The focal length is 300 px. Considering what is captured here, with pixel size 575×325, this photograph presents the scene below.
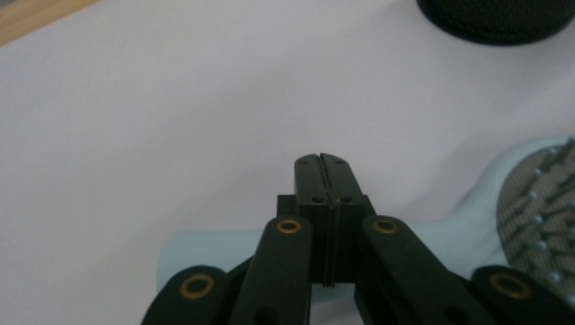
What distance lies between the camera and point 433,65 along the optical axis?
153mm

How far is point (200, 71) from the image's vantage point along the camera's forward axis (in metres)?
0.17

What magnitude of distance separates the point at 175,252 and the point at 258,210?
0.123 ft

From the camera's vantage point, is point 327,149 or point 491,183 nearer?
point 491,183

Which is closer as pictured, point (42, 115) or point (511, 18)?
point (511, 18)

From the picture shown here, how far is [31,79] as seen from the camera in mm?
181

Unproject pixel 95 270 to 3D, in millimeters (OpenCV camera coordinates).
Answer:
(-82, 46, 125)

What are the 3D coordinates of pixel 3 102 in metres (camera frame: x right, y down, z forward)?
(-0.170, -0.036, 0.175)

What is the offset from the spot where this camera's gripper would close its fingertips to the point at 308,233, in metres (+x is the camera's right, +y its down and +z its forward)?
(-0.005, 0.008, -0.048)

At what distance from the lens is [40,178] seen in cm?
14.9

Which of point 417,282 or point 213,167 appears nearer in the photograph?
point 417,282

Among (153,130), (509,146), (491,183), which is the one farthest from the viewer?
(153,130)

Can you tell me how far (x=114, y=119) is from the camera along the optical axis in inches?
6.31

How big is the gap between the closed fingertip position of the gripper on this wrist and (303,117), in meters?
0.05

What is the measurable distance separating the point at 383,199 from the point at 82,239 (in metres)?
0.14

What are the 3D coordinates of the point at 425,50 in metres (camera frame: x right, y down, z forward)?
(0.074, -0.061, 0.158)

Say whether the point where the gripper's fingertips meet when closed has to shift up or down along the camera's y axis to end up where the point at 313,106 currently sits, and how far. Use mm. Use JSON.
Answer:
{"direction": "up", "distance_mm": 36}

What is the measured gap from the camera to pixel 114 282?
4.80 inches

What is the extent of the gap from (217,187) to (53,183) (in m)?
0.09

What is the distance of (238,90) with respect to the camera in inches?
6.30

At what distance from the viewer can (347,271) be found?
0.08 meters

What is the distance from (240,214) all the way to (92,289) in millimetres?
68

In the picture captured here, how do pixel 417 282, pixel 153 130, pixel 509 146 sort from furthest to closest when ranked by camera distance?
pixel 153 130 > pixel 509 146 > pixel 417 282

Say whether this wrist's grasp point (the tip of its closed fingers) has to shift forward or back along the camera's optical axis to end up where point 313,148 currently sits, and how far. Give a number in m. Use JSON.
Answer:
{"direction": "forward", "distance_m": 0.026}

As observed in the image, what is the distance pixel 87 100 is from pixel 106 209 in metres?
0.07

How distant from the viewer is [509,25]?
0.15 m

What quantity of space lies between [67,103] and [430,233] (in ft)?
0.65
